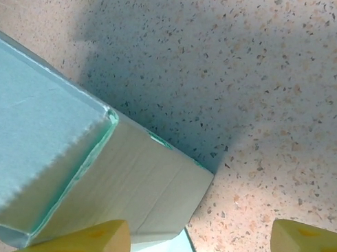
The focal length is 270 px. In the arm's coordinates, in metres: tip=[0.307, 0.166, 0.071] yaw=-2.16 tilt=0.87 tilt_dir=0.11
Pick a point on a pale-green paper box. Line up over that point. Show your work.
Pale-green paper box: pixel (40, 151)
Going straight down, the gripper lands at: (270, 214)
Offset right in the image ≈ -0.022 m
Offset up in the image ≈ 0.026 m
Image right, in the arm's axes = (cos(yaw), sin(yaw)) = (cos(-2.16), sin(-2.16)) = (-0.556, -0.831)
Image up, in the arm's axes = (-sin(yaw), cos(yaw)) = (0.831, -0.556)
Move = offset right × image right + offset up × image up = -0.022 × (-0.556, -0.831) + 0.026 × (0.831, -0.556) = (0.034, 0.004) m
New position = tip + move = (0.307, 0.166) + (0.034, 0.004) = (0.341, 0.170) m
Distance to move = √(0.034² + 0.004²) = 0.034 m
Lined up before moving (within 0.02 m)? 0.034 ≥ 0.02, so no
